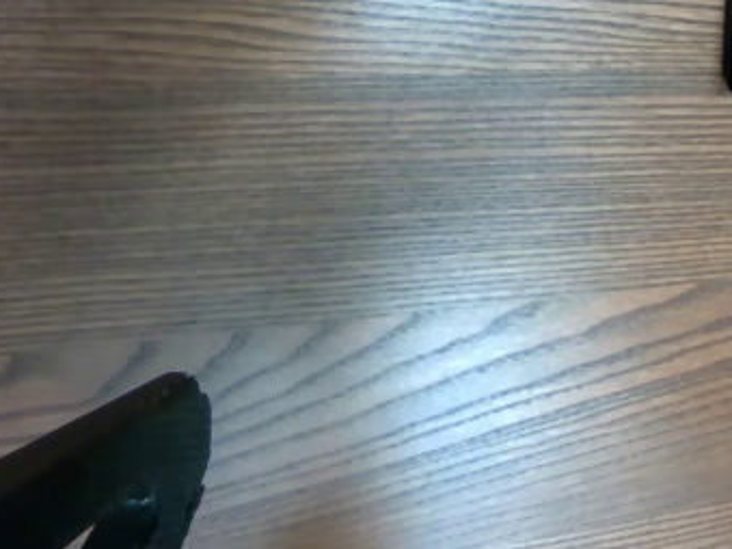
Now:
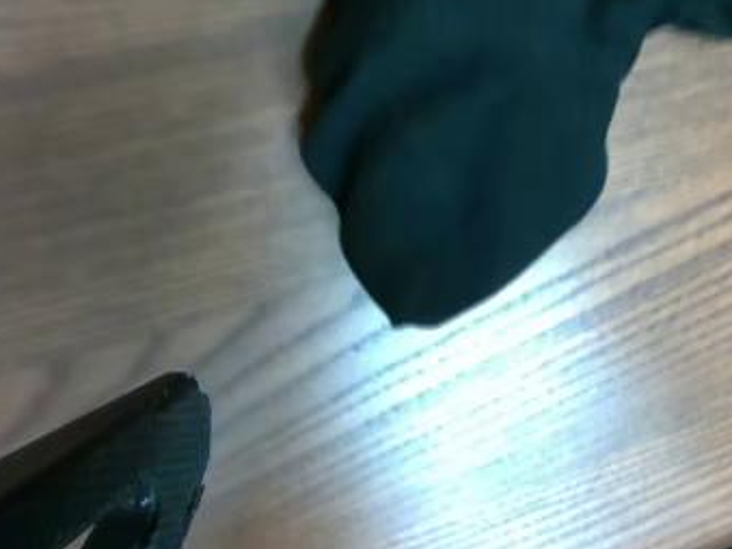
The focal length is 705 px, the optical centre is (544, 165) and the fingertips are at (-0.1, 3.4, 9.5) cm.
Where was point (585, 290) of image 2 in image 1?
[681, 356]
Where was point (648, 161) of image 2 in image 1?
out of view
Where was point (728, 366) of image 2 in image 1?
out of view
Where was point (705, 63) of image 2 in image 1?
out of view
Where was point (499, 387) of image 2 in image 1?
[586, 430]
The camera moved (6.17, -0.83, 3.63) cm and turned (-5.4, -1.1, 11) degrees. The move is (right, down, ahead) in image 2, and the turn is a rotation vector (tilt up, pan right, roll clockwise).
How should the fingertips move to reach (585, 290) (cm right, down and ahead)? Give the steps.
Match in image 1: (681, 356)
Lens distortion: small
Corrected for the turn = (681, 356) rotated by (5.4, 1.1, -11) degrees = (720, 257)
Disparity in x = 720 - 585 = 135 px
Pixels from centre = 720 - 544 = 176 px
Depth = (focal length * move right - pixels from centre * move ahead) / disparity = (705 * 6.17 - 176 * 3.63) / 135 = (4349.85 - 638.88) / 135 = 3710.97 / 135 = 27.5 cm
Right of the camera = (x - centre x) * depth / focal length = (585 - 544) * 27.5 / 705 = 1.6 cm
Down from the camera = (y - centre y) * depth / focal length = (290 - 165) * 27.5 / 705 = 4.9 cm
From the fingertips = (right, down, depth) - fingertips = (1.6, 4.9, 27.5) - (-0.1, 3.4, 9.5) = (1.7, 1.5, 18.0) cm
Between the fingers? no
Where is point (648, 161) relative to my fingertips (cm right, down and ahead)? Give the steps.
Match in image 1: out of view, so can't triangulate
Estimated depth ~ 26.8 cm
Right of the camera = (x - centre x) * depth / focal length = (648 - 544) * 26.8 / 705 = 4.0 cm
Down from the camera = (y - centre y) * depth / focal length = (161 - 165) * 26.8 / 705 = -0.2 cm
From the fingertips = (right, down, depth) - fingertips = (4.0, -0.2, 26.8) - (-0.1, 3.4, 9.5) = (4.1, -3.6, 17.3) cm
Between the fingers? no
